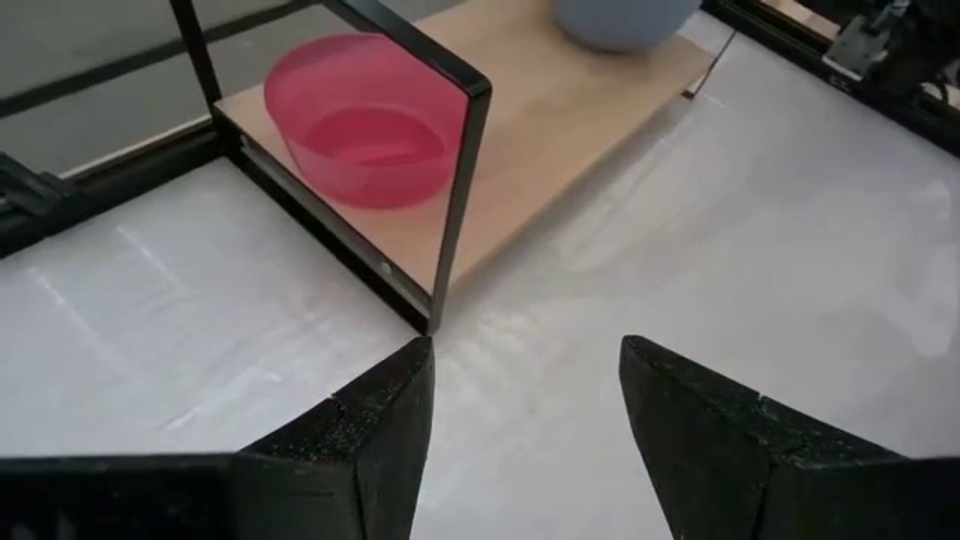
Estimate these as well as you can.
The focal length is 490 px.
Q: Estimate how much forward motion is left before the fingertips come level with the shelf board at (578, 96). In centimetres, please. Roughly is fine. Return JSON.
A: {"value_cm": 32}
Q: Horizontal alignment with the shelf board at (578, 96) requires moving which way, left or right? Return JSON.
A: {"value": "right"}
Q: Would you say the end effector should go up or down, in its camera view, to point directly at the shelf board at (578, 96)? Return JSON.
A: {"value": "up"}
